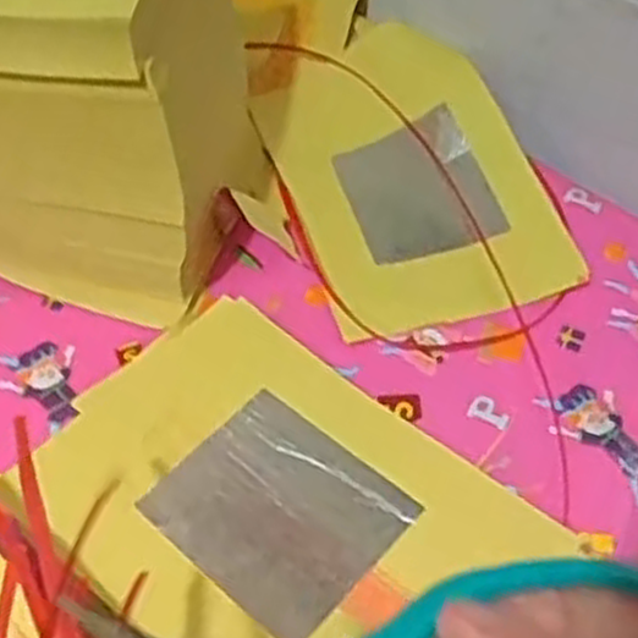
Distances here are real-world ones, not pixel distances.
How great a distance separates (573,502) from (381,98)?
0.316m

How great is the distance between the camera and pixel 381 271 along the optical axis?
23.90 inches

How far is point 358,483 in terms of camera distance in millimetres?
473

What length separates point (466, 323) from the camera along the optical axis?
57.3 cm

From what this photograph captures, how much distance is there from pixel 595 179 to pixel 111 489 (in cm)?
37.0

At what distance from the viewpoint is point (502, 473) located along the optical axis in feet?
1.718

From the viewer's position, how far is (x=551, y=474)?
520 millimetres

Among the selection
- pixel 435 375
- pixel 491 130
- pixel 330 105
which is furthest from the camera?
pixel 330 105

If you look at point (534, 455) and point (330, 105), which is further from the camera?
point (330, 105)

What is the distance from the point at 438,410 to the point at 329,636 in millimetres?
160

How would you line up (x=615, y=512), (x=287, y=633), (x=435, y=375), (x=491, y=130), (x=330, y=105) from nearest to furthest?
1. (x=287, y=633)
2. (x=615, y=512)
3. (x=435, y=375)
4. (x=491, y=130)
5. (x=330, y=105)

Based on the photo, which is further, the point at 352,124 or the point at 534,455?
the point at 352,124

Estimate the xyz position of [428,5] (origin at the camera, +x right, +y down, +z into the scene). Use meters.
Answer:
(0.073, -0.210, 0.648)

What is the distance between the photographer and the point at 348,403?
1.646 ft

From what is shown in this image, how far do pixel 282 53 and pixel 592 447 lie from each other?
0.363 metres

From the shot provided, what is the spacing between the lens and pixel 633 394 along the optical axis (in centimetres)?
54.9

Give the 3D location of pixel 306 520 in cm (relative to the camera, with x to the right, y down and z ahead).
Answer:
(-0.6, 9.4, 46.1)

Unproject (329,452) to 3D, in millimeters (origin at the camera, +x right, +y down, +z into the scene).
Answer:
(5, 66, 483)

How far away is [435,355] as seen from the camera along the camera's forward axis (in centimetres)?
56.7

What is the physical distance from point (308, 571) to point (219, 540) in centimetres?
4.4

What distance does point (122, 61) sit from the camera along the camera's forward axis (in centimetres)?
46.9

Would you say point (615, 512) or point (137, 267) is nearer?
point (615, 512)

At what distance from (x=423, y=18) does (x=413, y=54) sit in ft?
0.080
